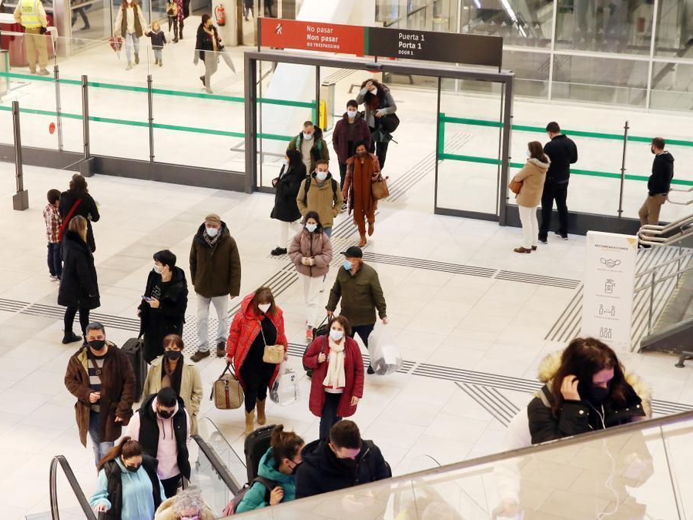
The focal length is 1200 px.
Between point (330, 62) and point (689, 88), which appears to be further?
point (689, 88)

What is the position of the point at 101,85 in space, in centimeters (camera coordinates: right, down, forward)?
(-352, -250, 1724)

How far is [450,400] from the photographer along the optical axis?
35.6ft

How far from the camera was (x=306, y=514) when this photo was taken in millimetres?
5648

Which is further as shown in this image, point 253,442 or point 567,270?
point 567,270

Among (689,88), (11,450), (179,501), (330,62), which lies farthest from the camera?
(689,88)

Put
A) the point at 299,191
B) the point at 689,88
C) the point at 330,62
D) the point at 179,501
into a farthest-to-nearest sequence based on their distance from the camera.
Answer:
the point at 689,88
the point at 330,62
the point at 299,191
the point at 179,501

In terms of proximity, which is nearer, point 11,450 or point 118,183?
point 11,450

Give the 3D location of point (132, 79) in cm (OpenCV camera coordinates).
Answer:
(-307, -259, 1724)

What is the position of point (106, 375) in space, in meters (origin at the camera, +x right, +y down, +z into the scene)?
(-1.77, 0.85, 8.85)

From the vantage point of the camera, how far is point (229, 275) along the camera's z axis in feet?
37.2

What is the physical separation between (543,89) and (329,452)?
14.8 m

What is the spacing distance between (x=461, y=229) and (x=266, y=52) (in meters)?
3.66

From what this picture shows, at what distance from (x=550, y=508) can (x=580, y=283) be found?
29.3ft

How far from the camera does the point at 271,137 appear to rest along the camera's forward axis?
1679 cm

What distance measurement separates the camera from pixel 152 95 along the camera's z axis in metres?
17.3

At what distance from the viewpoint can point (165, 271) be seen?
10.4 metres

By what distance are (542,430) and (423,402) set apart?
17.0 ft

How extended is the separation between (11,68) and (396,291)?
7.81 m

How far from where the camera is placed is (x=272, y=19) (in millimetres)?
16263

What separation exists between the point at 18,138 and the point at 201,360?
19.1 feet

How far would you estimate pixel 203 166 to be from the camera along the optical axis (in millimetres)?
17368

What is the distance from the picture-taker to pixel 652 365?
1153 centimetres
